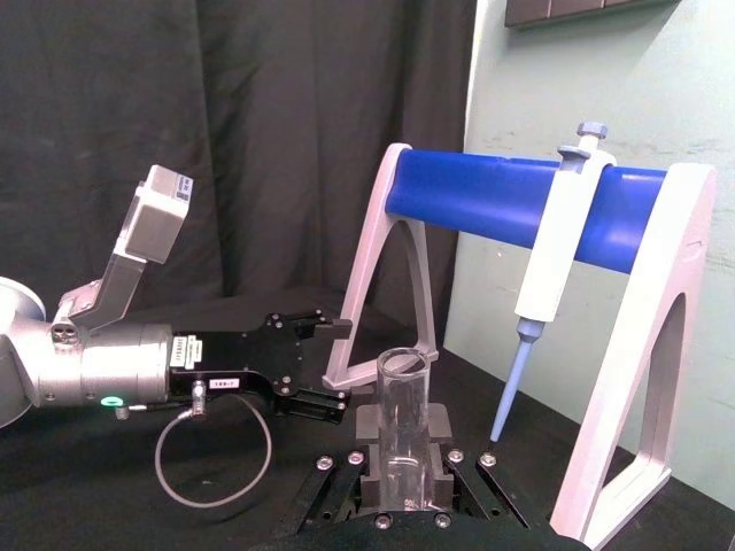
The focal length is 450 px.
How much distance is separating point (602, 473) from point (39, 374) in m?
0.37

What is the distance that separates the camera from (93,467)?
0.39 m

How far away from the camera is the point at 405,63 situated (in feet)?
2.70

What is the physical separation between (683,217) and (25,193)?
72.8 centimetres

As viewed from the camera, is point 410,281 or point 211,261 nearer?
point 211,261

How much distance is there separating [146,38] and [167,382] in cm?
51.3

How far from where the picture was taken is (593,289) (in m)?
0.77

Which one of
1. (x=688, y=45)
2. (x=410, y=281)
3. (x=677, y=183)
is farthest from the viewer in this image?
(x=410, y=281)

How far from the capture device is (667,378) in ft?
1.15

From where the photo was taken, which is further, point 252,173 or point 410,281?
point 410,281

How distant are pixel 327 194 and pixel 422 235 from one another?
354 mm

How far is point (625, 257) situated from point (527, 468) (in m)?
0.23

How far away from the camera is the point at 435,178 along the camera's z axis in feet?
1.43

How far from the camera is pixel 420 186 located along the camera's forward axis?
45.1cm

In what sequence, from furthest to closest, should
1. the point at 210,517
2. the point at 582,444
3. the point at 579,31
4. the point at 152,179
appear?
the point at 579,31 → the point at 210,517 → the point at 582,444 → the point at 152,179

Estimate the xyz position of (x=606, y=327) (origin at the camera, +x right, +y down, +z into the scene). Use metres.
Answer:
(0.407, 0.087, 0.762)

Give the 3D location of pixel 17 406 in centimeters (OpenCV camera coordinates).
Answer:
(-23.1, 8.6, 29.7)

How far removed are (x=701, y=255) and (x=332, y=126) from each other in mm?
631

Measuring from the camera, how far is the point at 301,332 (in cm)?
40.0

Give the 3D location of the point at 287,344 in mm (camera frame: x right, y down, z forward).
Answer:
(-64, 55, 366)

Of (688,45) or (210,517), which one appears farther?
(688,45)

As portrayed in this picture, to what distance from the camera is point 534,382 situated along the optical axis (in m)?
0.91

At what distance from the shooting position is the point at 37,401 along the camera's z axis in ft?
0.96
